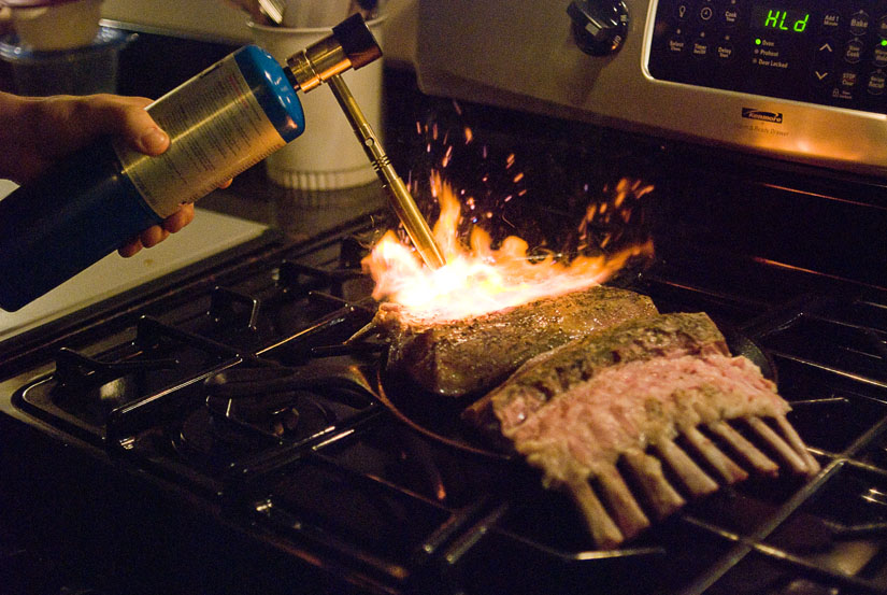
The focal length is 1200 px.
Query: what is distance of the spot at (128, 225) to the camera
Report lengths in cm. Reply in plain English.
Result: Approximately 72.5 cm.
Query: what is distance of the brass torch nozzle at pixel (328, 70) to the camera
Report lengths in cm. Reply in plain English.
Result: Approximately 75.4 cm.
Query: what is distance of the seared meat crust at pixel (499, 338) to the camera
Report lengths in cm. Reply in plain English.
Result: Approximately 74.1 cm.
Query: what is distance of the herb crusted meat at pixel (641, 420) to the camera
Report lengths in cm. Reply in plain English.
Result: Approximately 63.5 cm.
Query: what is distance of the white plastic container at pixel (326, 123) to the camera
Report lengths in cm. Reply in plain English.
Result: Approximately 107.5 cm.
